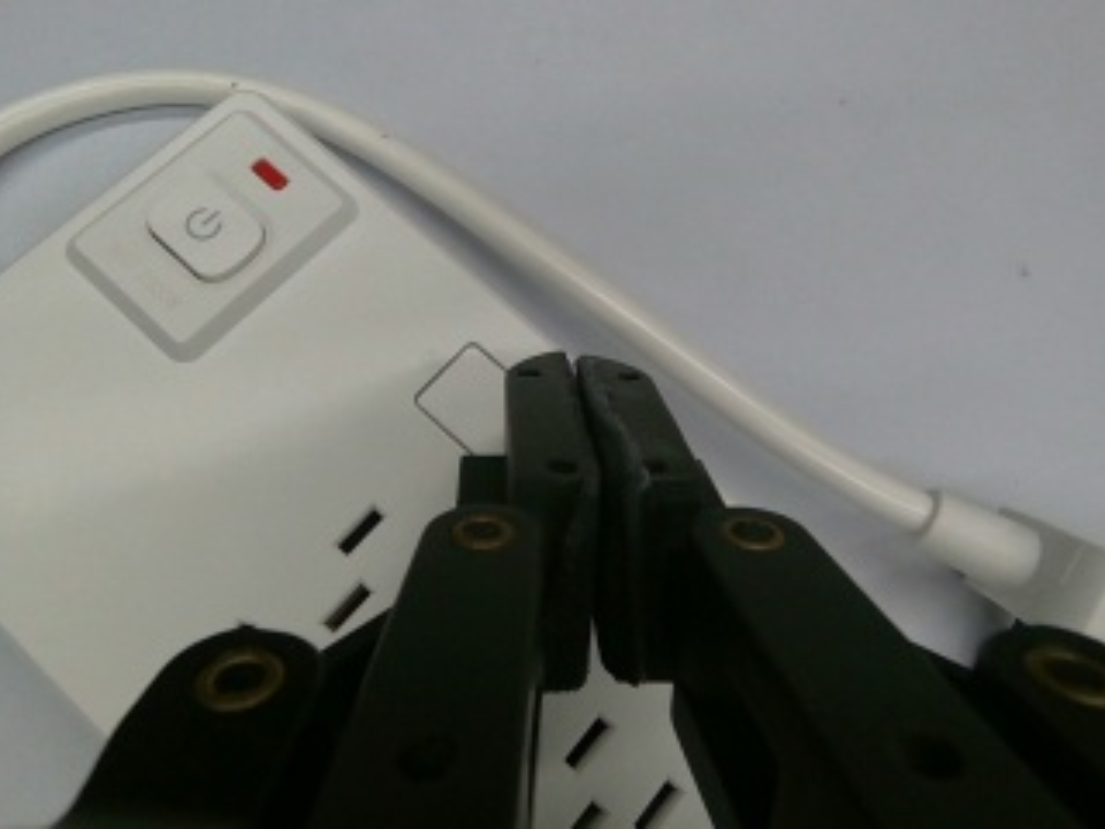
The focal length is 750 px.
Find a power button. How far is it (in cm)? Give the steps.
Position in the image: (202, 226)
Endpoints: (180, 257), (230, 200)
Apparent size = √((230 - 180)² + (257 - 200)²) = 76 px
Real size ≈ 1.2 cm
Distance from the camera = focal length × real size / apparent size = 750 × 1.2 / 76 = 11.8 cm
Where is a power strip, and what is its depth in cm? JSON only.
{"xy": [157, 440], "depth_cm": 11.1}
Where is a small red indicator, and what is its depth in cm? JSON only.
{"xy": [264, 167], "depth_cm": 12.3}
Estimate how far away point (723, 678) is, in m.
0.067
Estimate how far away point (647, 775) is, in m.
0.104
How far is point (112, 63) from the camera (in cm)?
15.7
